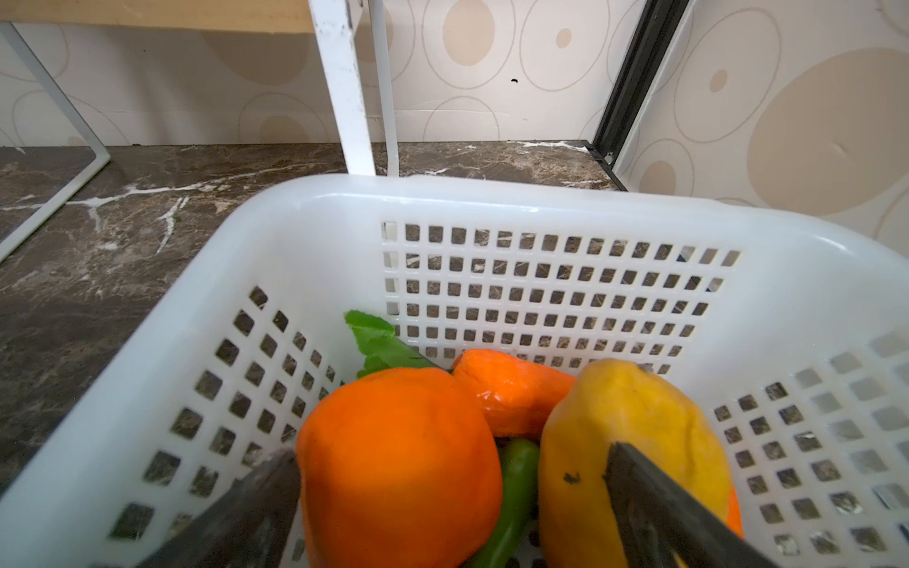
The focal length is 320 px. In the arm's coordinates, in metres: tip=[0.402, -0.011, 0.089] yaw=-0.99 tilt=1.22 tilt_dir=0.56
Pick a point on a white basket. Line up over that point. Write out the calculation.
White basket: pixel (492, 196)
Where the gripper would land: (442, 514)
Offset right in the image ≈ 0.017 m
Offset up in the image ≈ 0.091 m
Image right, in the arm's axes = (cos(yaw), sin(yaw)) = (cos(-0.99), sin(-0.99)) = (0.549, -0.836)
Image up, in the arm's axes = (-sin(yaw), cos(yaw)) = (0.836, 0.549)
Move = offset right · image right + offset up · image up = 0.017 · (0.549, -0.836) + 0.091 · (0.836, 0.549) = (0.085, 0.036) m
New position = tip + move = (0.402, -0.011) + (0.085, 0.036) = (0.487, 0.025) m
Distance to move = √(0.085² + 0.036²) = 0.092 m
Already lined up (within 0.02 m)? 0.092 ≥ 0.02, so no
